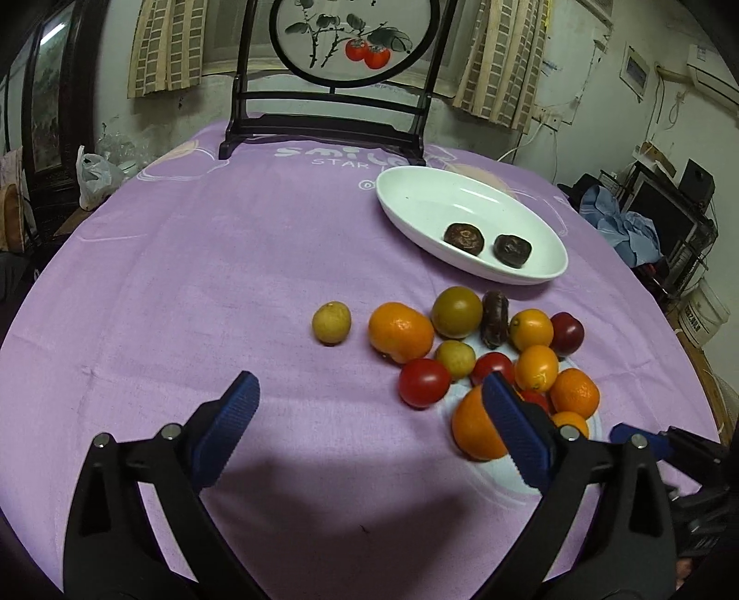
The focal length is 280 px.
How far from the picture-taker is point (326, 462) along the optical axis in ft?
0.424

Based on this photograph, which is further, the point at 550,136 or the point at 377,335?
the point at 550,136

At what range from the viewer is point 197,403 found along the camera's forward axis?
0.133 metres

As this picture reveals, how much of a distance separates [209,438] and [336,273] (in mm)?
179

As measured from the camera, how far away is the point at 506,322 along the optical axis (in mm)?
195

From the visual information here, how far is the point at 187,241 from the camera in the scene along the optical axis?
22.2 centimetres

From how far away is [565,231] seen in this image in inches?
16.53

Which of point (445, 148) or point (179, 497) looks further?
point (445, 148)

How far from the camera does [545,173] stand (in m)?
1.149

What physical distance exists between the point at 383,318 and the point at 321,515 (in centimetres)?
11.8

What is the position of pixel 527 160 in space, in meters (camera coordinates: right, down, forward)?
(0.757, -0.640, 1.108)

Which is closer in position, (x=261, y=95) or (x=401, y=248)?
(x=401, y=248)

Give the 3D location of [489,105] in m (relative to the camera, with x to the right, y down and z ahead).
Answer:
(0.416, -0.652, 0.768)

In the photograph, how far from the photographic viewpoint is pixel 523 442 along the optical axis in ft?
0.235

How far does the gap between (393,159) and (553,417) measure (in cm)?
46.8

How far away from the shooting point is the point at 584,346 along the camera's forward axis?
0.746 feet

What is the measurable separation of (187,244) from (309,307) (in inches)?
5.32

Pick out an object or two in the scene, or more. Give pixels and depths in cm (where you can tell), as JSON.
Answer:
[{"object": "purple tablecloth", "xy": [184, 276], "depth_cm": 19.4}, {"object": "white plate", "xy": [415, 184], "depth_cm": 38.0}, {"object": "dark-framed round screen", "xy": [350, 41]}]
